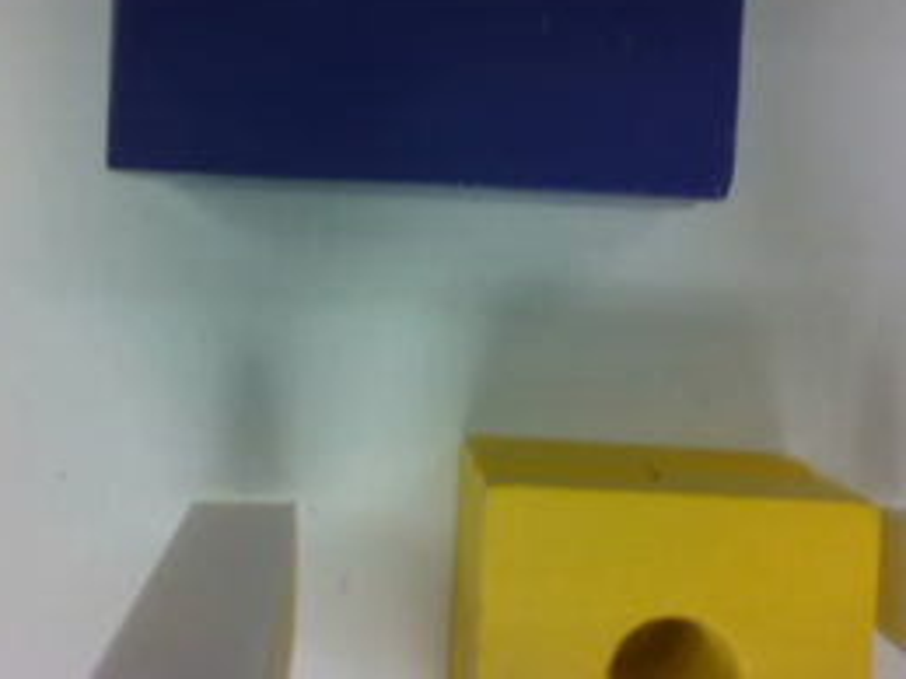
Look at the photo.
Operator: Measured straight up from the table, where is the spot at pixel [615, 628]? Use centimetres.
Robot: About 2.9 centimeters.
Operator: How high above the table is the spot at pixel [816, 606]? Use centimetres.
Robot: About 2.9 centimeters.
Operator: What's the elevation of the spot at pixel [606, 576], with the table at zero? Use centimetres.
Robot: About 2.9 centimeters.
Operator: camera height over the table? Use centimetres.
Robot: About 16.5 centimeters.
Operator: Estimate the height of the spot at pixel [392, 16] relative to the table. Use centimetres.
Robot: About 2.8 centimeters.
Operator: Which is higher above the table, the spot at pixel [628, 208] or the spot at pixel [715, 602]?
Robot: The spot at pixel [715, 602].
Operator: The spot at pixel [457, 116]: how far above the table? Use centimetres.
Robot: About 2.8 centimeters.
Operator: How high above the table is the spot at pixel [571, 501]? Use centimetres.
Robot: About 2.8 centimeters.
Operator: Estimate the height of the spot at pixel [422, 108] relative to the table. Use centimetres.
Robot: About 2.8 centimeters.
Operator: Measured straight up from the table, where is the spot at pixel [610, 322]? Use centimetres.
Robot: About 0.0 centimeters.
